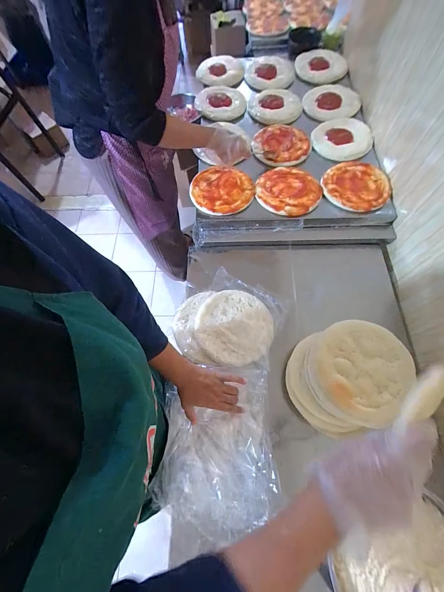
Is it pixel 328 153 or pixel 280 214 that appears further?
pixel 328 153

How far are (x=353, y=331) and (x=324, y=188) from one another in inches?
18.88

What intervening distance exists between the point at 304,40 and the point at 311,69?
0.194 metres

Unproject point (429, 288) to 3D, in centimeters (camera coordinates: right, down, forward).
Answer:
(53.0, -1.8, 63.4)

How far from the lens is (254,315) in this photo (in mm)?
676

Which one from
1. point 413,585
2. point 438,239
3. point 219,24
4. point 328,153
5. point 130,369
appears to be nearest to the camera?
point 130,369

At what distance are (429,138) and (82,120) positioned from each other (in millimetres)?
934

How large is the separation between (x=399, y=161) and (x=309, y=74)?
2.168ft

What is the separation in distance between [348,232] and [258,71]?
2.760 feet

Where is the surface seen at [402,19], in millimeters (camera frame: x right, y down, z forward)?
(521, -799, 718)

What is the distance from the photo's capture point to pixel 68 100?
672 millimetres

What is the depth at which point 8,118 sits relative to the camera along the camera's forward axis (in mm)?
1861

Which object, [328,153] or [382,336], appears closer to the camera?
[382,336]

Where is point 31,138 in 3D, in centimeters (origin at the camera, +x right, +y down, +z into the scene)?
(-150.9, -124.7, 197.4)

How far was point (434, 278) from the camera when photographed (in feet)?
2.029

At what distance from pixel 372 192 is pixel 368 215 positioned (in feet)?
0.302

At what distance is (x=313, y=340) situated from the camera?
1.922 ft

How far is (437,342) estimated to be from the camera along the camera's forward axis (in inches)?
23.53

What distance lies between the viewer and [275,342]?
0.727m

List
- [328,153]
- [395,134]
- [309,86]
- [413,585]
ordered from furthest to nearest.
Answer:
[309,86], [328,153], [395,134], [413,585]

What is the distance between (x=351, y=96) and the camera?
97.8cm

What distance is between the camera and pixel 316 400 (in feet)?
1.818

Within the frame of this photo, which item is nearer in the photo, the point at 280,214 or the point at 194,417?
the point at 194,417
